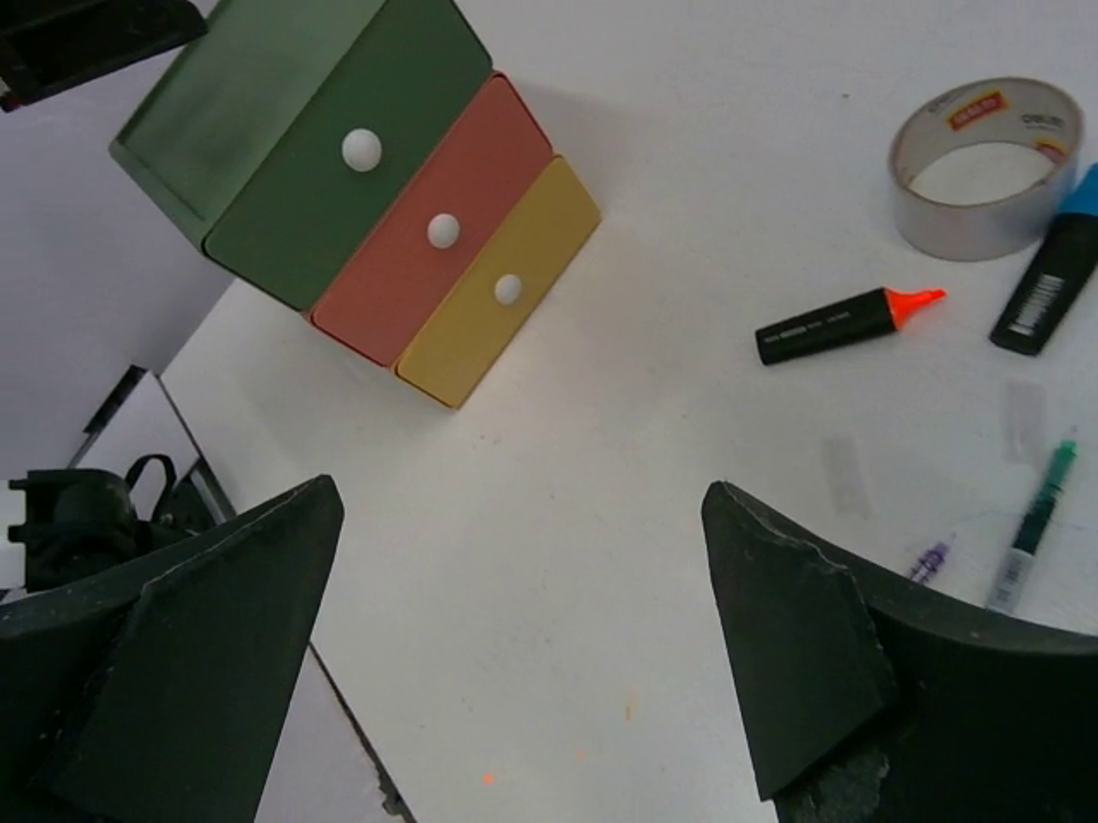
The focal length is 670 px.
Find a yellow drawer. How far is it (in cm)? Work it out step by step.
Position in the image: (551, 223)
Edges: (423, 390), (581, 184)
Size in the image = sqrt((581 - 423)**2 + (390 - 184)**2) = 260 px
True size ~ 18.2 cm
Depth = focal length * true size / size in the image = 670 * 18.2 / 260 = 46.9 cm
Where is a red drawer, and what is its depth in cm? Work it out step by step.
Position in the image: (493, 153)
Edges: (347, 345), (527, 110)
Size in the image = sqrt((527 - 347)**2 + (345 - 110)**2) = 296 px
True size ~ 18.4 cm
Depth = focal length * true size / size in the image = 670 * 18.4 / 296 = 41.6 cm
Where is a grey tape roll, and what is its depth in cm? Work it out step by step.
Position in the image: (1035, 115)
Edges: (986, 81), (986, 258)
Size in the image = 258 - 81 = 177 px
True size ~ 9.4 cm
Depth = focal length * true size / size in the image = 670 * 9.4 / 177 = 35.6 cm
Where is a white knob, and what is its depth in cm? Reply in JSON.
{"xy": [361, 144], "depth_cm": 35.2}
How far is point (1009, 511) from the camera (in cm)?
31.1
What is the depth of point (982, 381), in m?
0.337
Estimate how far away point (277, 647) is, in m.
0.116
